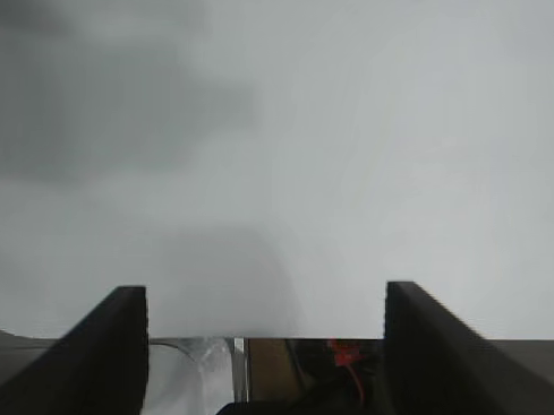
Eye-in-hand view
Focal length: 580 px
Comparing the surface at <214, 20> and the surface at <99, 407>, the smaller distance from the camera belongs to the surface at <99, 407>.
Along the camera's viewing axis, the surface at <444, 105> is 28 cm out.
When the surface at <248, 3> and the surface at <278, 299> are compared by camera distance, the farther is the surface at <278, 299>.
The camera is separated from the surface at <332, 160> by 29 cm.
